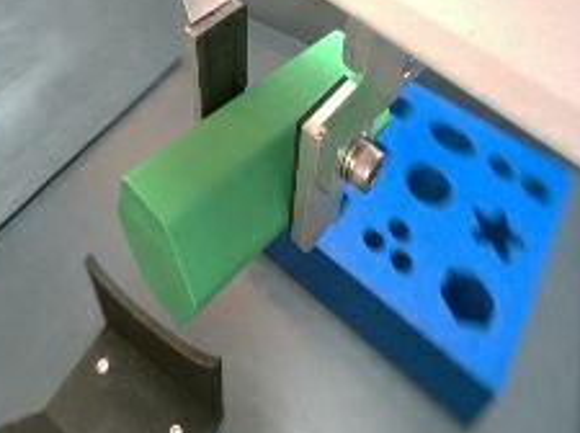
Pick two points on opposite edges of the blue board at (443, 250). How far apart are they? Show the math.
Real size ≈ 24.0 cm
Opposite edges: (367, 340), (531, 148)
Apparent size = √((531 - 367)² + (340 - 148)²) = 253 px
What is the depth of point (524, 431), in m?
0.321
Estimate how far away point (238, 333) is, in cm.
35.7
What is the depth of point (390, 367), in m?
0.345
